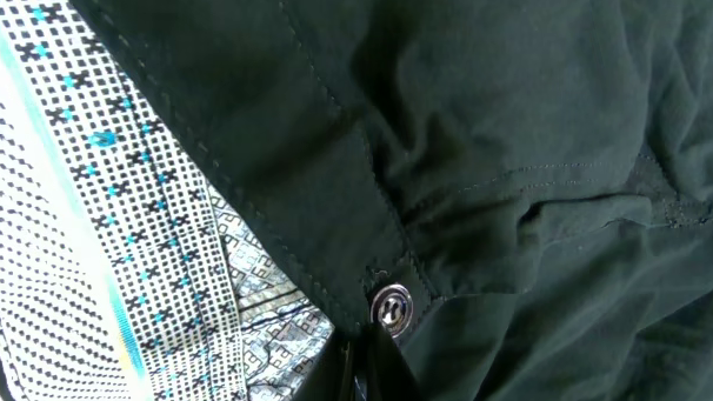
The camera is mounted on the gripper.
The depth of pixel [372, 144] is 0.113m.
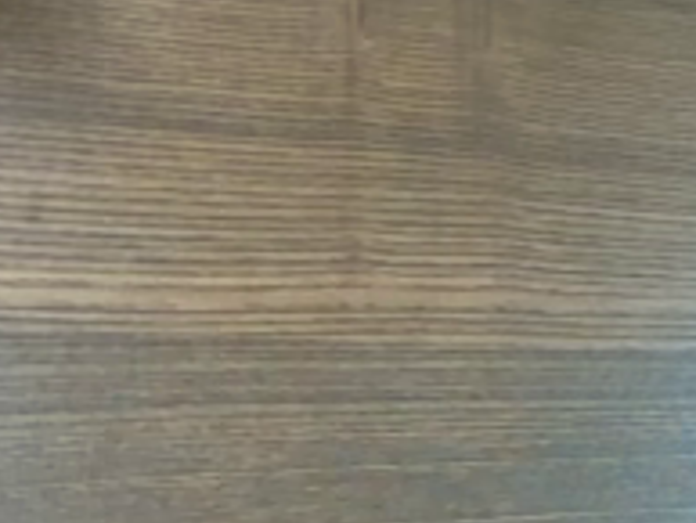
The depth of pixel [254, 73] is 0.310m.
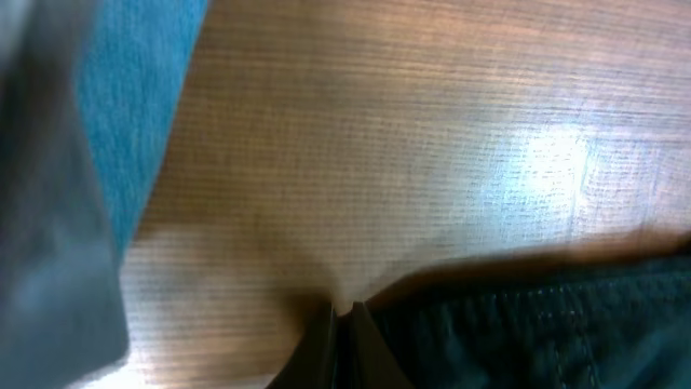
The depth of pixel [62, 249] is 0.082m.
